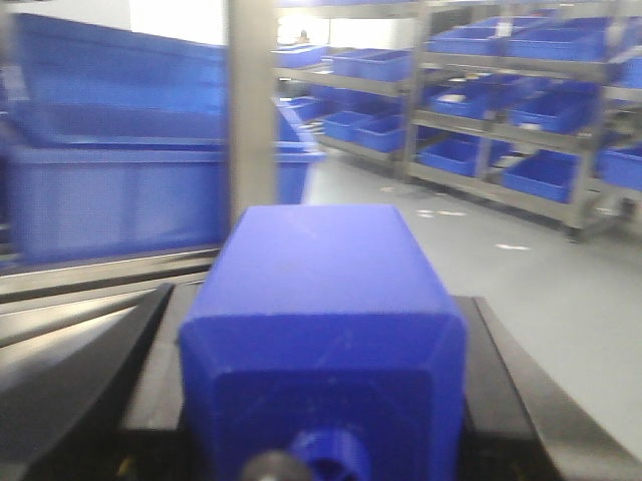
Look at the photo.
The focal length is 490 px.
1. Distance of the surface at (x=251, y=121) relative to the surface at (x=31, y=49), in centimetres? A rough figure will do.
50 cm
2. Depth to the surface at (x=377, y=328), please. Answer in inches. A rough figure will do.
3 in
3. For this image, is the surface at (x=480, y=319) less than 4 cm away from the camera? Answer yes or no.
no
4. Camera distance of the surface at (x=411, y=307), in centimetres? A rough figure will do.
7 cm
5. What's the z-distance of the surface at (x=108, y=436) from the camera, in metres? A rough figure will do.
0.07 m
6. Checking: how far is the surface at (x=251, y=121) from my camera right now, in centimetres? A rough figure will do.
67 cm
